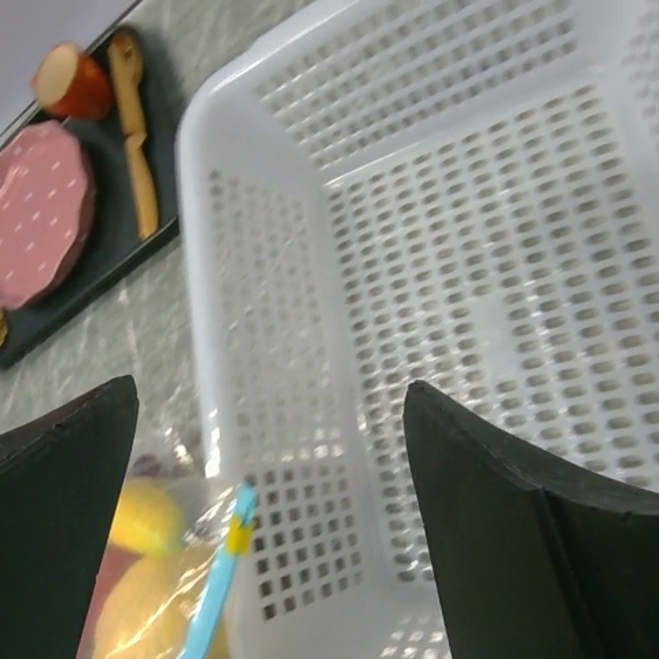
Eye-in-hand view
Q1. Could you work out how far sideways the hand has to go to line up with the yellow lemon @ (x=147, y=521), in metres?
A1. About 0.064 m left, I think.

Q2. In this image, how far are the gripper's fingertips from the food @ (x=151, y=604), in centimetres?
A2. 17.1 cm from the fingertips.

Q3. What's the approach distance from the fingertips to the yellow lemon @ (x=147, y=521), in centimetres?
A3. Around 1.7 cm forward.

